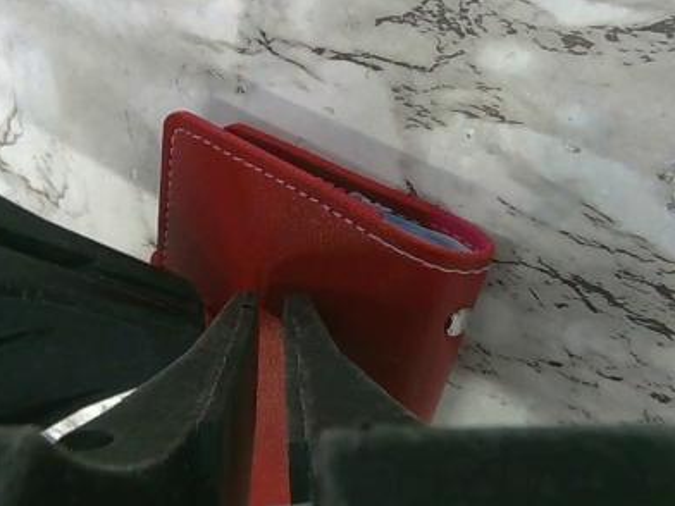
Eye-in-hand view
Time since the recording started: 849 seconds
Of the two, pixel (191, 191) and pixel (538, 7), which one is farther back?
Pixel (191, 191).
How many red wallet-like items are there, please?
Just one
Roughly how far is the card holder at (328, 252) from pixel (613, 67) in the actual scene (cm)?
6.2 centimeters.
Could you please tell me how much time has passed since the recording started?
849 seconds have passed since the recording started.
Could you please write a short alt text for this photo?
A black gripper by a red stitched wallet-like item on a marbled surface.
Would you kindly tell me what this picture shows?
The picture shows a red, wallet-like item with pale stitching lying on a white and grey marbled surface, with dark gripper parts in front of it.
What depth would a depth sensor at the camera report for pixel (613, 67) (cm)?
11.3 centimeters.
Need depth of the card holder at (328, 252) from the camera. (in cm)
13.9 centimeters.
